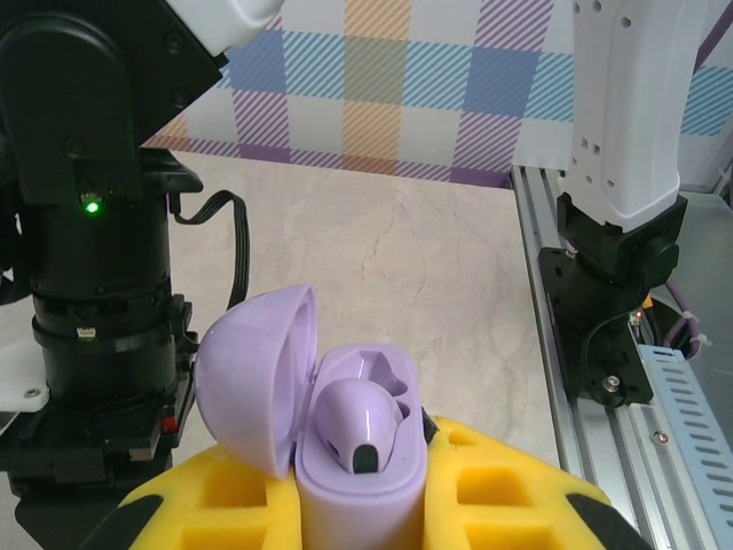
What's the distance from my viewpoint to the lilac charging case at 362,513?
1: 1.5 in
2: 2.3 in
2: 2.3 in
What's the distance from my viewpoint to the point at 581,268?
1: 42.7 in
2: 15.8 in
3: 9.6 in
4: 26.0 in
2: 15.8 in
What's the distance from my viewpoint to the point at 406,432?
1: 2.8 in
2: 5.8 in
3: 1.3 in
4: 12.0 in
1: 2.8 in
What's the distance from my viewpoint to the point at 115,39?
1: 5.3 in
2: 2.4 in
1: 5.3 in
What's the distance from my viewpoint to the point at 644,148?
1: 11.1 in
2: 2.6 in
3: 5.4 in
1: 11.1 in
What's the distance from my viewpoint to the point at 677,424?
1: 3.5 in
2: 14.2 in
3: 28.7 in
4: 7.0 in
2: 14.2 in
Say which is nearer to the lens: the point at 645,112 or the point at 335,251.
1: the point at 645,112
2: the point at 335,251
1: the point at 645,112
